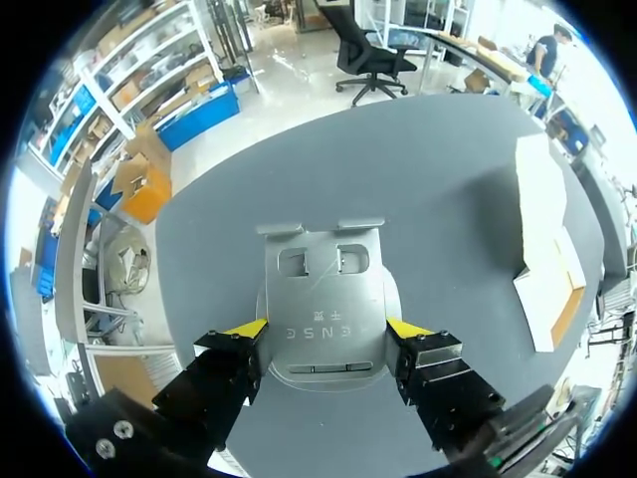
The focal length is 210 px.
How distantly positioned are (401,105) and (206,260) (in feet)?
1.583

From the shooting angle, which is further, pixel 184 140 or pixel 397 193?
pixel 184 140

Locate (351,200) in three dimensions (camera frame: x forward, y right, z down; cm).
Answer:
(28.5, 3.3, -6.3)

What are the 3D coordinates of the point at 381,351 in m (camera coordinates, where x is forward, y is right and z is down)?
(0.100, 0.029, 0.056)

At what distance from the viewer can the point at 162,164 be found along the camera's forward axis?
4.163 ft

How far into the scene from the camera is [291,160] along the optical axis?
31.9 cm

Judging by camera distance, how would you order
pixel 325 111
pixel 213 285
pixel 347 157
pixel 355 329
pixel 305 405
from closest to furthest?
pixel 355 329 < pixel 305 405 < pixel 213 285 < pixel 347 157 < pixel 325 111

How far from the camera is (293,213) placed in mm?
285

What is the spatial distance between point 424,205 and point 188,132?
2130mm

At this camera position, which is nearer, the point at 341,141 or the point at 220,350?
the point at 220,350

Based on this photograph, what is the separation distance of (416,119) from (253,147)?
328 millimetres

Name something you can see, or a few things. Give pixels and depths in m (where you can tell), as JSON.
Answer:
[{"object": "box", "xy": [544, 269]}, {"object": "grey metal phone stand", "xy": [324, 310], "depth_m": 0.105}]

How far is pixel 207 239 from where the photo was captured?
0.283 m

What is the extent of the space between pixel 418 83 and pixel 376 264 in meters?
2.466

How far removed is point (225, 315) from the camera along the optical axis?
24.4 cm

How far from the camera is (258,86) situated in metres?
1.739

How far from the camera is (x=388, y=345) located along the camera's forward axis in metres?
0.097

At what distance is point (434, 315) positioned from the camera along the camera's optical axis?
226 mm
